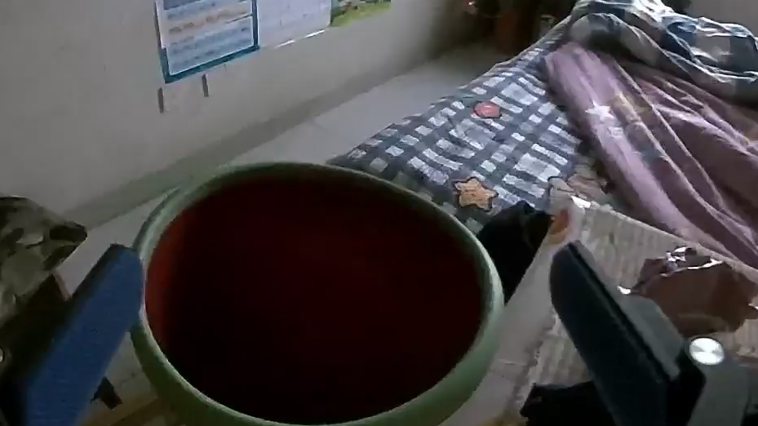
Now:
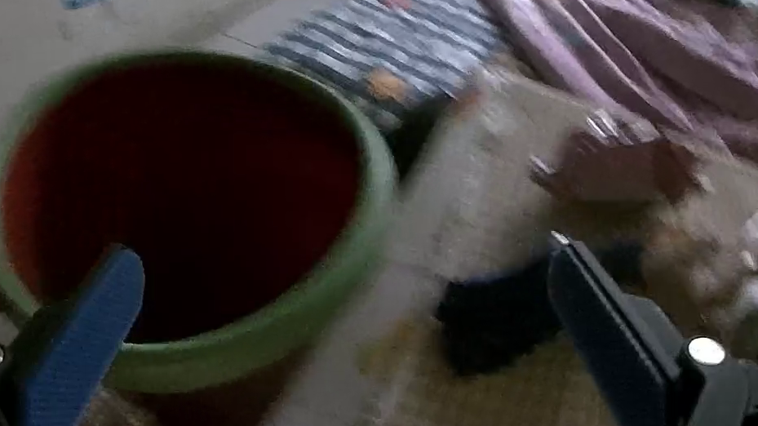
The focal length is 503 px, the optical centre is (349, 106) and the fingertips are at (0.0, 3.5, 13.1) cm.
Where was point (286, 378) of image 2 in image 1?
out of view
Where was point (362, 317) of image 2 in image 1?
[466, 418]
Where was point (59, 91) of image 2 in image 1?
[191, 198]
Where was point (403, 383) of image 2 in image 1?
out of view
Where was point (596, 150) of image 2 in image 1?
[667, 275]
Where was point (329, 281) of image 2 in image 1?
[440, 389]
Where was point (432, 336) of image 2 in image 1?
out of view
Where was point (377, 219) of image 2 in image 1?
[486, 340]
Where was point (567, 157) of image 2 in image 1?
[641, 281]
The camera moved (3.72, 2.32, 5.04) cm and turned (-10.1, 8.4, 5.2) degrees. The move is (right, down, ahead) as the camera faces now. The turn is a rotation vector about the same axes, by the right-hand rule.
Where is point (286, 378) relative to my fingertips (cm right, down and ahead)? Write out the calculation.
Same point in image 1: out of view, so can't triangulate
Estimated depth ≈ 22.5 cm
Right of the camera ≈ -3.2 cm
Down from the camera ≈ 13.7 cm
Offset = (right, down, depth) − fingertips = (-3.2, 13.7, 22.5) − (0.0, 3.5, 13.1) = (-3.2, 10.2, 9.4) cm
Between the fingers? no
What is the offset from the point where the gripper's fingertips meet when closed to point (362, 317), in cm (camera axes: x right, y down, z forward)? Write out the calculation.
Same point in image 1: (466, 418)
Lens distortion: too large to triangulate
Estimated depth ≈ 25.4 cm
Right of the camera ≈ 0.7 cm
Down from the camera ≈ 11.4 cm
Offset = (right, down, depth) − fingertips = (0.7, 11.4, 25.4) − (0.0, 3.5, 13.1) = (0.7, 7.9, 12.3) cm
Between the fingers? no
